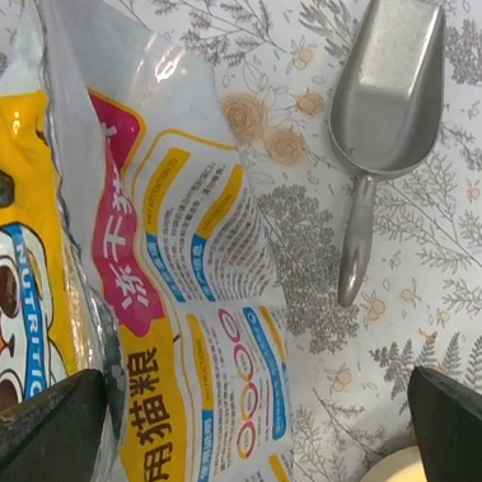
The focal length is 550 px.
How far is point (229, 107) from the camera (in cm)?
42.1
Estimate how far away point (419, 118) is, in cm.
41.4
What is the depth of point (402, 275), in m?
0.424
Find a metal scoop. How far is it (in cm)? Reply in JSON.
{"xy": [387, 98], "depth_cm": 42.5}
